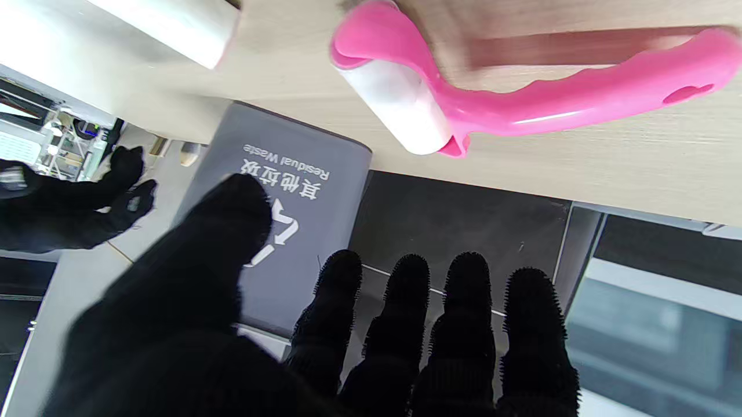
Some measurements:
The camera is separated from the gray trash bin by 38 cm.
